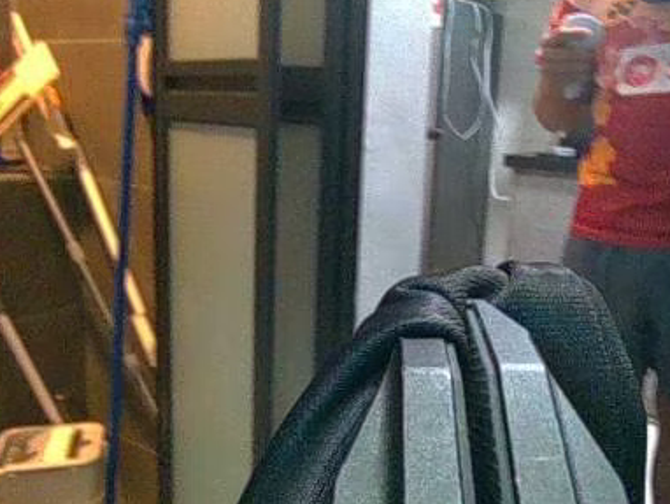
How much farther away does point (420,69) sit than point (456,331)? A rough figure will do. 107 cm
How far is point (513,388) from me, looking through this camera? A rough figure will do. 8 cm
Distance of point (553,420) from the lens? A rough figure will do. 8 cm
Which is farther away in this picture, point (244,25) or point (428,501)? point (244,25)
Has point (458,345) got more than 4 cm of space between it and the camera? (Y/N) Y
